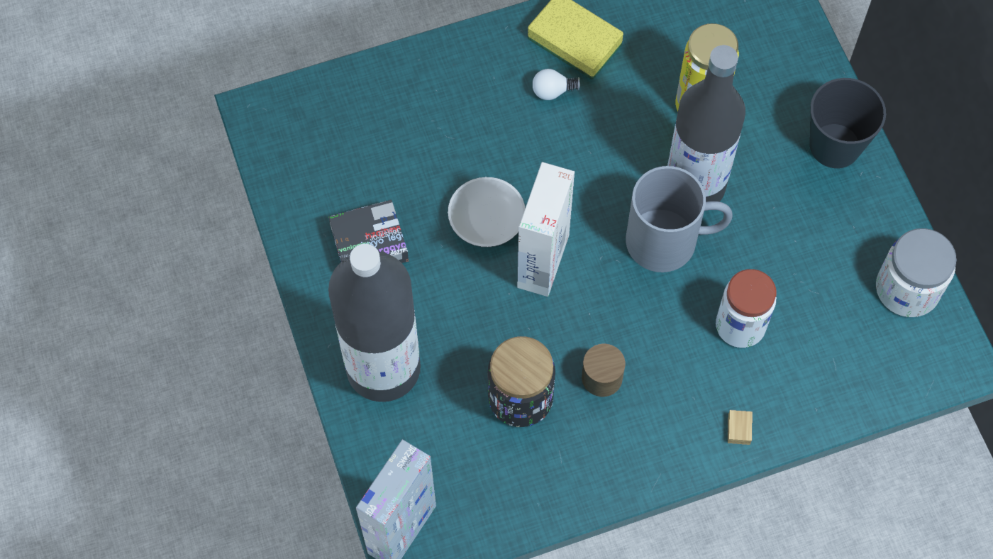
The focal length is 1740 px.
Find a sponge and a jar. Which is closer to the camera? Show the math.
Sponge: at (575, 36), depth ≈ 220.7 cm
Jar: at (746, 308), depth ≈ 197.1 cm
Depths: 197.1 < 220.7
Answer: jar
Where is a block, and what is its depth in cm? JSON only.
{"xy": [740, 427], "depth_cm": 201.0}
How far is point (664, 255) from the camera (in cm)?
206.2
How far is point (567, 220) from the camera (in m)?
2.050
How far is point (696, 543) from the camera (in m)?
2.663
